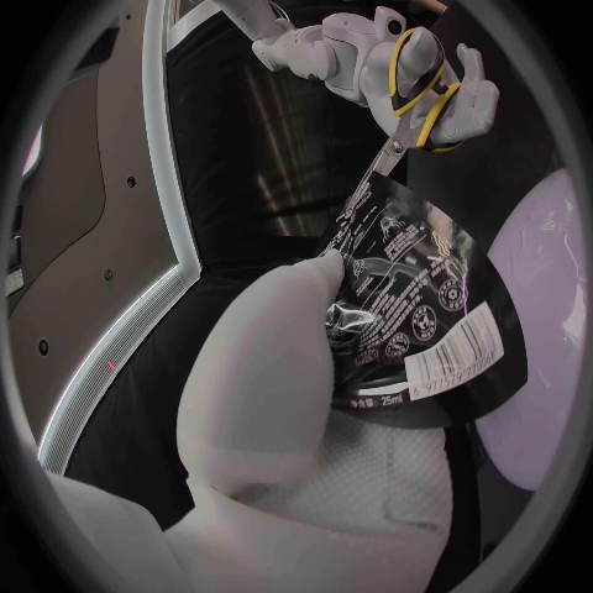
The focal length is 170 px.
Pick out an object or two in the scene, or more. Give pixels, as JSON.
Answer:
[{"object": "packet", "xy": [415, 316]}, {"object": "scissors", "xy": [415, 93]}]

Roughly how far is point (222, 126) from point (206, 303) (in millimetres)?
1016

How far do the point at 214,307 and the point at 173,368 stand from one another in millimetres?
444

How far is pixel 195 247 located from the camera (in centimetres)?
134.5

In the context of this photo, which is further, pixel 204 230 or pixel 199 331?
pixel 204 230

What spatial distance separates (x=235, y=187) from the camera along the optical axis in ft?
3.482

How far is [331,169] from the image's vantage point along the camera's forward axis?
902 mm

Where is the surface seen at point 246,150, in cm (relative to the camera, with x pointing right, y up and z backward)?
(-34.1, 77.8, -92.1)

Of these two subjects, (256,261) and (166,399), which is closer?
(166,399)

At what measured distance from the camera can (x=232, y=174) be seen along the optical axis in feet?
3.343

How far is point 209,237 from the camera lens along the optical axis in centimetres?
130.6

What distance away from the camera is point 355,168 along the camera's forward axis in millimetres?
864

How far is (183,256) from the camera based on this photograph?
1236 millimetres

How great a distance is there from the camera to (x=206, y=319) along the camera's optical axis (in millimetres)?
1011

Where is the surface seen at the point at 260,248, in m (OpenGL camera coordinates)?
(-0.293, 0.296, -1.253)

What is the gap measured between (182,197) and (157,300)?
28.08 inches

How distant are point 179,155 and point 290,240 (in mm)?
1108

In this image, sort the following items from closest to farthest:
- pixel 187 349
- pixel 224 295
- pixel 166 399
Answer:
pixel 166 399 → pixel 187 349 → pixel 224 295
